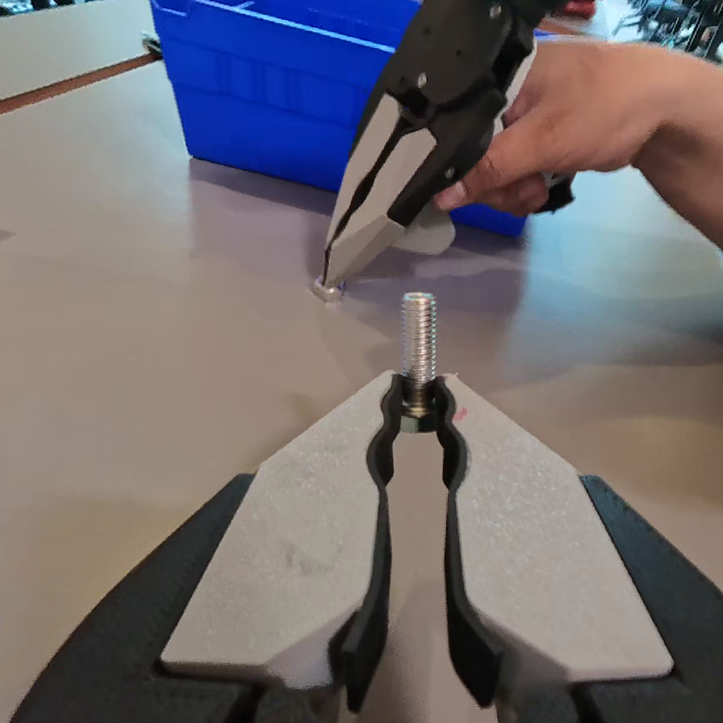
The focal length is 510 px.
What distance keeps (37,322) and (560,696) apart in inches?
11.31

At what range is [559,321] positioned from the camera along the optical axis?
32.6 centimetres

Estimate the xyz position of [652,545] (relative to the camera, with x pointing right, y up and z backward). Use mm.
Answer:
(46, -29, -73)

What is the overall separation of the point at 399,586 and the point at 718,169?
0.924ft

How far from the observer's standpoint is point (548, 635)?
0.06 metres

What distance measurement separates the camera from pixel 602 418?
25.9 cm

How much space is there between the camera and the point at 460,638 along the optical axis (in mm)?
68

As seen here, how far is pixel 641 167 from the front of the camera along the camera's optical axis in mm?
301

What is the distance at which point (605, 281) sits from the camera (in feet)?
1.23

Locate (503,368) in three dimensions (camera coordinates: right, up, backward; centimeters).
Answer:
(8.1, -0.5, -28.3)

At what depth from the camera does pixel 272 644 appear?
0.210 ft

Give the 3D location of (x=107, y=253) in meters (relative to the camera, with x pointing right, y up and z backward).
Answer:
(-0.142, 0.059, -0.326)

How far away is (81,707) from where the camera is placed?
5.9 centimetres

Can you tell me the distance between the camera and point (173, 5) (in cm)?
40.3
